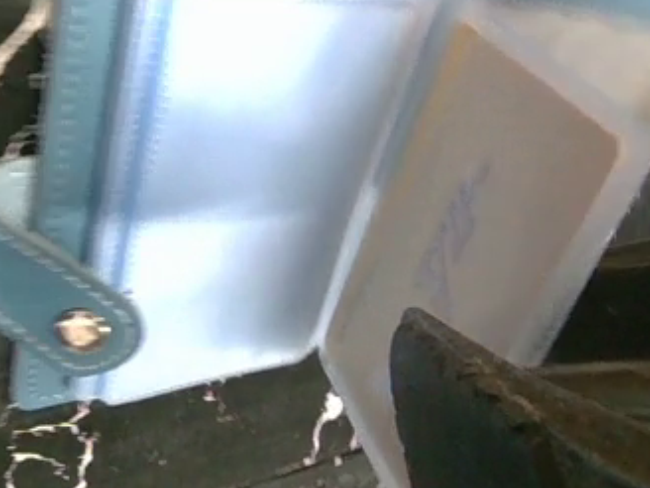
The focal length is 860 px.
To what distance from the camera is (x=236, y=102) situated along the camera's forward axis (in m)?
0.16

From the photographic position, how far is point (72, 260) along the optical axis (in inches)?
6.05

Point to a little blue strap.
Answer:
(46, 304)

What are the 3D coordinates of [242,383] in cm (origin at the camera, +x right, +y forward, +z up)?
(-2.2, 22.6, -3.7)

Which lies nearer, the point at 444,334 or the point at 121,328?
the point at 444,334

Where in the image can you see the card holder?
(238,125)

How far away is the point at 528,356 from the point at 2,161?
0.10 m

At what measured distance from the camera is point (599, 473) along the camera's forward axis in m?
0.08

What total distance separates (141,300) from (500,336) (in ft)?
0.23

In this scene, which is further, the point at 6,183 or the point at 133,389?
the point at 133,389

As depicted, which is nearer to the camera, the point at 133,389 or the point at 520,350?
the point at 520,350

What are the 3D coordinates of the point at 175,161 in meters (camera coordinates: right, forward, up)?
(-0.028, 0.158, 0.015)

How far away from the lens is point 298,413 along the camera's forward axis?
250 millimetres

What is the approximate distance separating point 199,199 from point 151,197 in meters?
0.01

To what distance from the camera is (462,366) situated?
0.12m

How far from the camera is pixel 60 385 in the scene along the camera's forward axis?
0.601 ft

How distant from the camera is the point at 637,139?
14.6 centimetres

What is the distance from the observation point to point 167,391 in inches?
8.24

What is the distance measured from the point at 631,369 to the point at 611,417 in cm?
4.3
